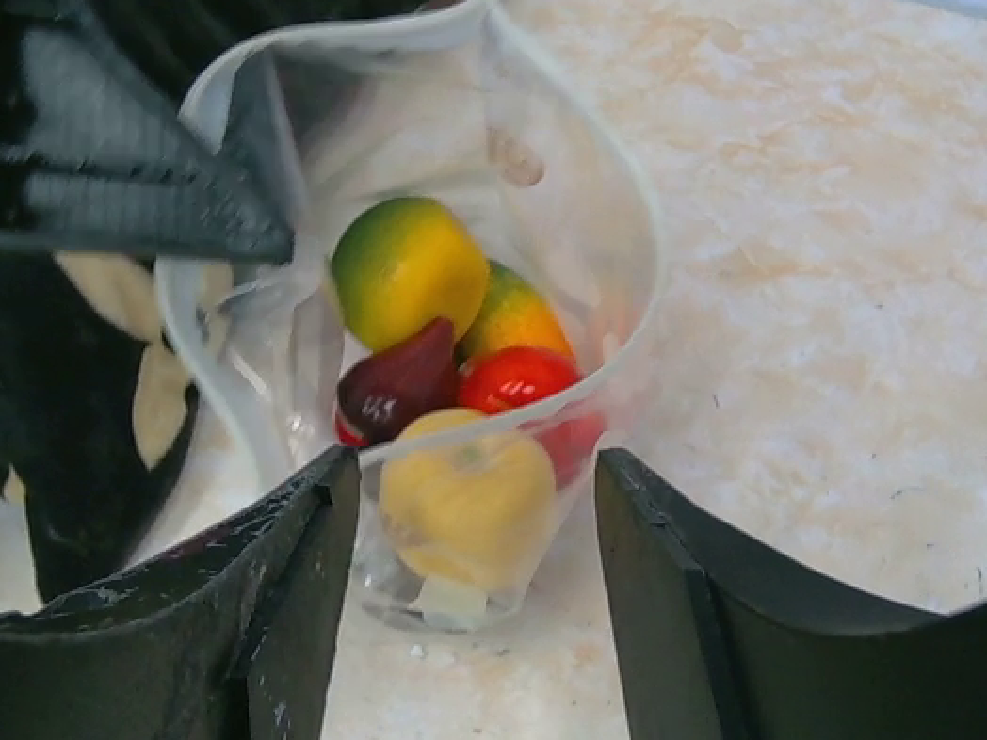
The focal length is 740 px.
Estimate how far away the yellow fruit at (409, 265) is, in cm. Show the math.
Physical span: about 5.7 cm
Opposite edges: (400, 198), (418, 330)
Span in the image = sqrt((418 - 400)^2 + (330 - 198)^2) = 133 px
Distance from the camera = focal length * physical span / span in the image = 740 * 5.7 / 133 = 31.7 cm
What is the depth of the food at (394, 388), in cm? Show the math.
Physical span: about 5.5 cm
Opposite edges: (335, 423), (453, 355)
Span in the image = sqrt((453 - 335)^2 + (423 - 355)^2) = 136 px
Distance from the camera = focal length * physical span / span in the image = 740 * 5.5 / 136 = 29.9 cm
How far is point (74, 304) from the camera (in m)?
0.38
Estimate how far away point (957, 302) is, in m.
0.41
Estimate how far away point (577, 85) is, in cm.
52.8
